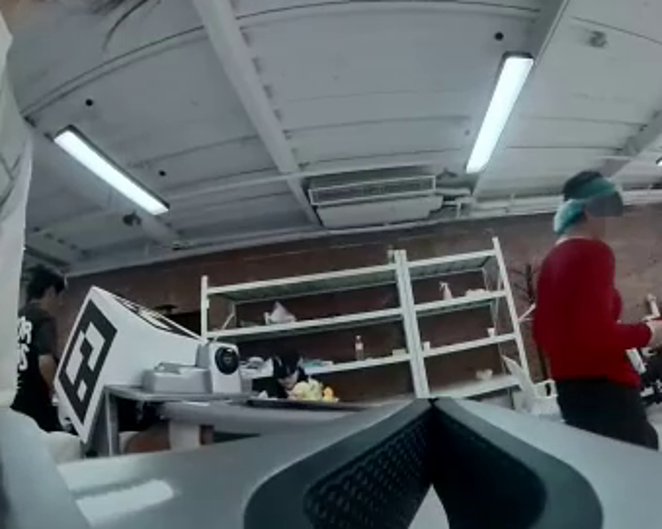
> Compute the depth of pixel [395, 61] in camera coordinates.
~175 centimetres
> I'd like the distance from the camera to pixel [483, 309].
~297 centimetres
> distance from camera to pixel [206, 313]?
~299 centimetres
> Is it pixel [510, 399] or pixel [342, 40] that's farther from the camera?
Pixel [510, 399]
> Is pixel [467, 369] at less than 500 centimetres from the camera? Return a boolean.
True
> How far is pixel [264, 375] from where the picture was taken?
~271 centimetres
